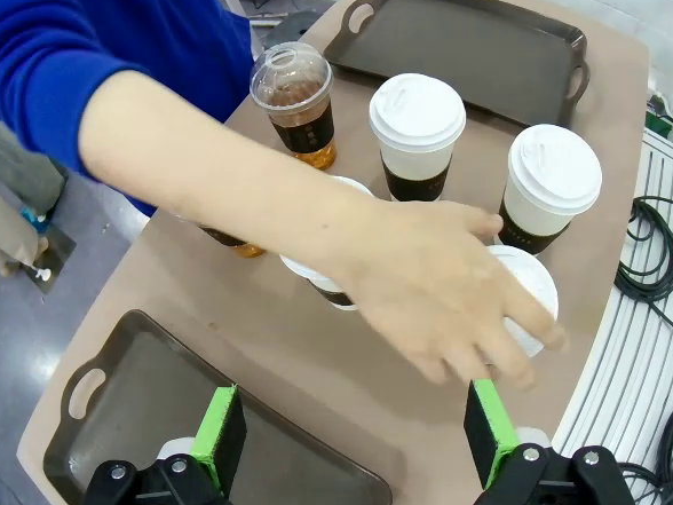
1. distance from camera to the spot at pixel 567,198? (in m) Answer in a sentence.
The picture puts the spot at pixel 567,198 at a depth of 0.305 metres.
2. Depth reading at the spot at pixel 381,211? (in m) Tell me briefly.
The spot at pixel 381,211 sits 0.265 metres from the camera.
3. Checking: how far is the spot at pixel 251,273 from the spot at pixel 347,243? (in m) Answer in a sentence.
As the crow flies, the spot at pixel 251,273 to the spot at pixel 347,243 is 0.272 metres.
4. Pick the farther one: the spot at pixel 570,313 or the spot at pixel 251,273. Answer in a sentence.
From the camera's viewpoint, the farther of the spot at pixel 570,313 and the spot at pixel 251,273 is the spot at pixel 251,273.
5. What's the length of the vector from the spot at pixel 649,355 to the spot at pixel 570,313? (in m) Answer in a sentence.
The Euclidean distance from the spot at pixel 649,355 to the spot at pixel 570,313 measures 0.254 metres.
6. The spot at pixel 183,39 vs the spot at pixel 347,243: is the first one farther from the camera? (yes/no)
yes
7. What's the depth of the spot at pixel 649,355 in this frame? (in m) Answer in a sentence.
The distance from the camera to the spot at pixel 649,355 is 0.508 metres.
